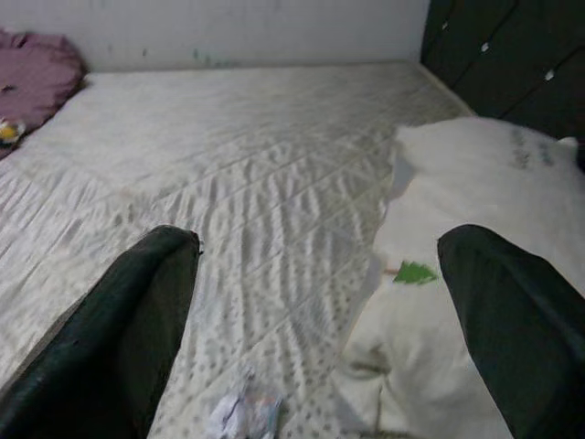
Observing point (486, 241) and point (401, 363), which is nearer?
point (486, 241)

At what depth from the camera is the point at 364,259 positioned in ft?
2.018

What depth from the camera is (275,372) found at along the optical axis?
463 millimetres

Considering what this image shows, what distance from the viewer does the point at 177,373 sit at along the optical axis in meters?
0.465

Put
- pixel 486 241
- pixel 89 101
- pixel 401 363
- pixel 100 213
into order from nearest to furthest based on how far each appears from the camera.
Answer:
1. pixel 486 241
2. pixel 401 363
3. pixel 100 213
4. pixel 89 101

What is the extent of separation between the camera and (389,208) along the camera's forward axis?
54.5 centimetres

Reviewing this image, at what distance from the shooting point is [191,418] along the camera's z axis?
42.5 cm

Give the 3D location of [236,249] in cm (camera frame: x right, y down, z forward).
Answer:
(-9.5, 5.4, 63.3)

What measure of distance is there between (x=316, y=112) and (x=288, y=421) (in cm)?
82.4

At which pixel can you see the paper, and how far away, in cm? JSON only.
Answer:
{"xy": [239, 412], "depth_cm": 40.0}

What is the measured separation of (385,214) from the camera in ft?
1.788

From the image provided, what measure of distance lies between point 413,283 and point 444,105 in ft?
2.733

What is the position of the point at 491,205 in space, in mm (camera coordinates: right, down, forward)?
(250, -15, 467)

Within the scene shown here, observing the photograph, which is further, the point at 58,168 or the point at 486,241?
the point at 58,168

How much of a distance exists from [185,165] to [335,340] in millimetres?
539

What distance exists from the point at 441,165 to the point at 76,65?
124.1 cm

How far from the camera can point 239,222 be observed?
686 mm

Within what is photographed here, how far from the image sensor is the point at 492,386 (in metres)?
0.082
